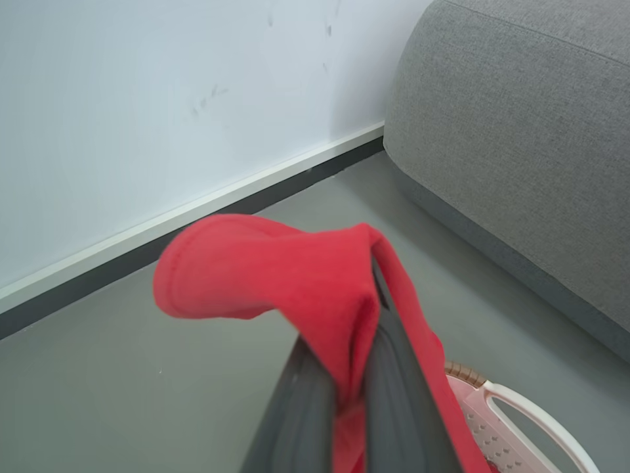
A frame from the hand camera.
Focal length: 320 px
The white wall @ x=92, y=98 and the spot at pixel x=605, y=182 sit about 51 centimetres from each other.
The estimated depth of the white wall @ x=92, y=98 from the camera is 34 centimetres.
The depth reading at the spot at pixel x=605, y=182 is 26 centimetres.
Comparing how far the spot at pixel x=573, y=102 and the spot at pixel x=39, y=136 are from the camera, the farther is the spot at pixel x=39, y=136.
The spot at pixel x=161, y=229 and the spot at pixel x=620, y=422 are 65 centimetres apart.
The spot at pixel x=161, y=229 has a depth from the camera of 46 centimetres.
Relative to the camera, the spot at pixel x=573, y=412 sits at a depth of 34 centimetres.
